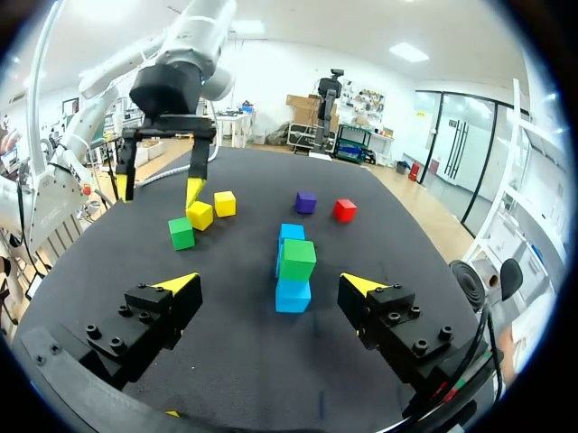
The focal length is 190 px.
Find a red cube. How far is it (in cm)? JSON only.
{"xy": [344, 211], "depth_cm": 33.2}
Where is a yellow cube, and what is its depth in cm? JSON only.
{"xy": [226, 202], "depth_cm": 29.8}
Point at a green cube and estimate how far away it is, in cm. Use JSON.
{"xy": [298, 261], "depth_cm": 16.7}
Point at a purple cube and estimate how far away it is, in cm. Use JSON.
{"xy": [305, 200], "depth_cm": 33.7}
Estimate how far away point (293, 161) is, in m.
0.613
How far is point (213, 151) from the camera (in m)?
0.615
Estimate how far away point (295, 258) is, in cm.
16.8
